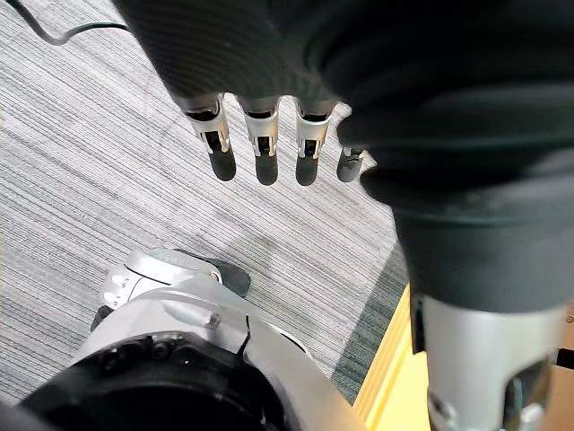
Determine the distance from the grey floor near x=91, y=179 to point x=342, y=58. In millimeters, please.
612 mm
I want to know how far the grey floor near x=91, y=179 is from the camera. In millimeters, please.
513 mm
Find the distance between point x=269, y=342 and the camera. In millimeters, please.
139 mm
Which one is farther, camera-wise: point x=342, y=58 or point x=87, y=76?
Point x=87, y=76
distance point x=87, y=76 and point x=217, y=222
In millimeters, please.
375 mm
